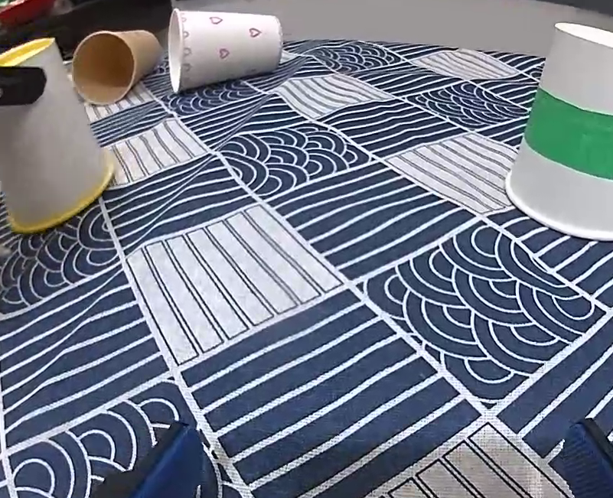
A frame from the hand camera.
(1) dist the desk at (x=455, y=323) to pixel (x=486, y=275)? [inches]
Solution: About 1.2 inches
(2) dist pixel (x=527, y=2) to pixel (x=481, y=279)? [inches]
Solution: About 34.9 inches
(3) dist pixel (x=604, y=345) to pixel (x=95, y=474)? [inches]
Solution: About 7.3 inches
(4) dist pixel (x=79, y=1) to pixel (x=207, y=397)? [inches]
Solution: About 44.4 inches
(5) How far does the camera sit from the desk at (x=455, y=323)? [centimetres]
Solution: About 16.5 centimetres
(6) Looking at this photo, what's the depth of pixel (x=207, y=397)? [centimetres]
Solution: About 15.0 centimetres
